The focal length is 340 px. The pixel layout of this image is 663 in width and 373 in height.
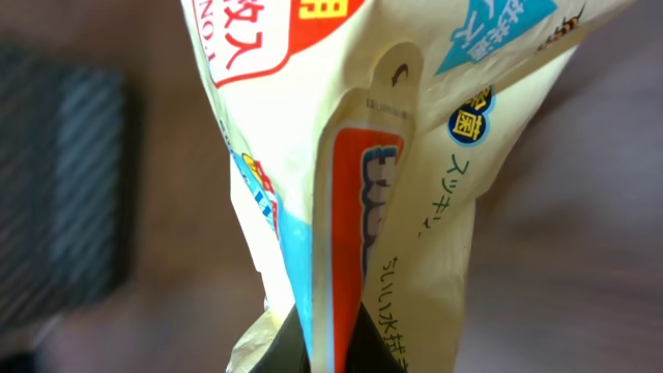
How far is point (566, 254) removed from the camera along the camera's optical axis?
0.660 ft

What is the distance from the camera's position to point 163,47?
1.592 ft

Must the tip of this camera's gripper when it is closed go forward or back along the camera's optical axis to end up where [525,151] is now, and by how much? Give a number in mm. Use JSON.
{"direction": "forward", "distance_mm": 119}

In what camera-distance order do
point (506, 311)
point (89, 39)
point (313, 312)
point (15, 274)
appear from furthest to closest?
1. point (89, 39)
2. point (15, 274)
3. point (506, 311)
4. point (313, 312)

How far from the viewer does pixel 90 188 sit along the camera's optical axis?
17.32 inches

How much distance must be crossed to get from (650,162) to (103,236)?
1.872 ft

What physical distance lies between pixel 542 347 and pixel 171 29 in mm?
547

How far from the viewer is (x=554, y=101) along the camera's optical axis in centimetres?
20.5

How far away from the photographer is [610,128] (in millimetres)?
189

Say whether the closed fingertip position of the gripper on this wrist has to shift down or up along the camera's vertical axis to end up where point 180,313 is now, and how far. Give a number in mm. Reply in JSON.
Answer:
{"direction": "down", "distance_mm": 140}

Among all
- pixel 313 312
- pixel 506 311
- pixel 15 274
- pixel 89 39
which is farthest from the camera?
pixel 89 39

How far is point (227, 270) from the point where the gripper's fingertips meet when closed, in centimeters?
33.0

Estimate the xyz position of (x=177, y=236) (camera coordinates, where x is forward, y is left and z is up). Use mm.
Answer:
(459, 207, -71)

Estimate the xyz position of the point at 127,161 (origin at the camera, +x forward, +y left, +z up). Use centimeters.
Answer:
(48.1, 28.9, 3.5)

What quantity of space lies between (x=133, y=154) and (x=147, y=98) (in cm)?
8.7

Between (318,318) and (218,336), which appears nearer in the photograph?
(318,318)

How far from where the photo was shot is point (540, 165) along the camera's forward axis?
209mm

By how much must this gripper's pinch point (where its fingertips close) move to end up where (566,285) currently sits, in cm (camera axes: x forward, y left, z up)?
(10.6, -14.4, -2.6)

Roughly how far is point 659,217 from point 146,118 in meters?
0.560

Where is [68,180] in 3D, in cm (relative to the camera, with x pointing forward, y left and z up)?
(41.7, 32.5, 0.5)

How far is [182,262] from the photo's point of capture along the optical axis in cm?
45.2

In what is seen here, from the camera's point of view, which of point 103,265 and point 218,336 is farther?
point 103,265

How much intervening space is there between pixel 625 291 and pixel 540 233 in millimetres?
49

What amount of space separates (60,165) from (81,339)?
47.3cm

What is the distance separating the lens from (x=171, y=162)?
47.1cm

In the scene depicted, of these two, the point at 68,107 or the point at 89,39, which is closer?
the point at 68,107

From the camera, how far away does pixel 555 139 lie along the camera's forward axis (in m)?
0.204
